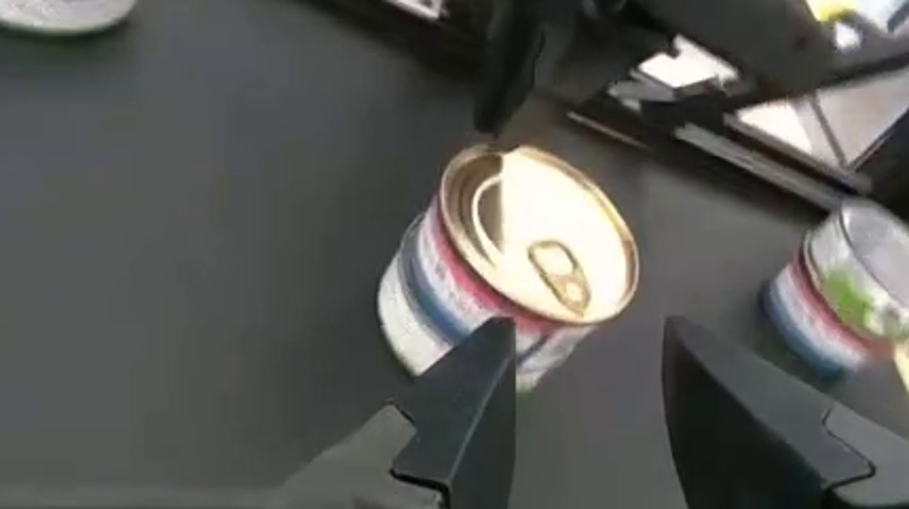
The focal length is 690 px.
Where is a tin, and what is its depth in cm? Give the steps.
Pixel: (518, 250)
Edge pixels: (415, 221), (590, 332)
Span in the image = sqrt((590 - 415)^2 + (332 - 221)^2) = 207 px
True span ≈ 7.9 cm
Depth = focal length * true span / span in the image = 690 * 7.9 / 207 = 26.3 cm
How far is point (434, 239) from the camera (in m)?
0.26
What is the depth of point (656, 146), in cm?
50.4
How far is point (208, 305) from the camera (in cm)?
26.0
